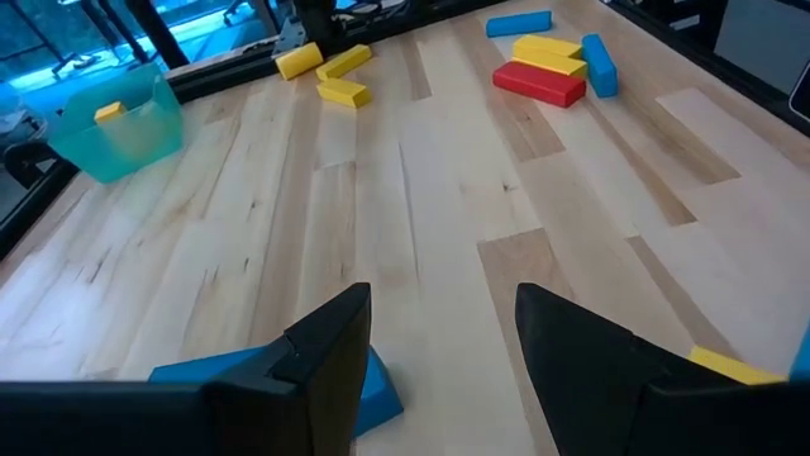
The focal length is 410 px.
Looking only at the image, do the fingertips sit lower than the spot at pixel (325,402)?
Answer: no
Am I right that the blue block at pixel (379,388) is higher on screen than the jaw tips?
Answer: no
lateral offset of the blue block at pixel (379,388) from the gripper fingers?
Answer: 2.4 cm to the left
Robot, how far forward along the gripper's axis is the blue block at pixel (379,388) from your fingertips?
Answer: about 6.2 cm
